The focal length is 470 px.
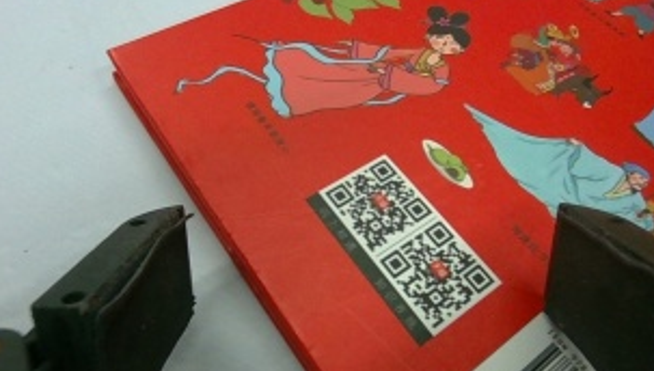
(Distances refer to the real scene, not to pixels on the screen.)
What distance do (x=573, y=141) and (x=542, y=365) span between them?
0.06 meters

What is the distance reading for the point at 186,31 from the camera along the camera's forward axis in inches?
5.53

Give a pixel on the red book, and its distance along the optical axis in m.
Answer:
[480, 154], 0.123 m

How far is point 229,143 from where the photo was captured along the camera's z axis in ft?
0.39

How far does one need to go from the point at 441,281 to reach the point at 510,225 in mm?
24

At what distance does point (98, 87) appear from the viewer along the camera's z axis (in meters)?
0.14

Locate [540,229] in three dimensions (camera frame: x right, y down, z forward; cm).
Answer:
(5.2, 1.1, 11.2)

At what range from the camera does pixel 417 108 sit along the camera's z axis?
13.0cm

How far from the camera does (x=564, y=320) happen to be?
0.09 meters

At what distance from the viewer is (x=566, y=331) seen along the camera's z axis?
0.311 feet

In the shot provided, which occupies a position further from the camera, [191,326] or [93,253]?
[191,326]

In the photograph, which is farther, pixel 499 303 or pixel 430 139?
pixel 430 139

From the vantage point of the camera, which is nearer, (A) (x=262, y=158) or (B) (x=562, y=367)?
(B) (x=562, y=367)

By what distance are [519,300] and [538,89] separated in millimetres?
68

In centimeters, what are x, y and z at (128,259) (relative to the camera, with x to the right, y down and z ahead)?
(-3.0, 1.1, 7.0)

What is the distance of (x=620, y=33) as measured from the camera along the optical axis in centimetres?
15.4

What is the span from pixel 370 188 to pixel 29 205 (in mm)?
87

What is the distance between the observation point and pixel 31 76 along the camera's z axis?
0.466ft
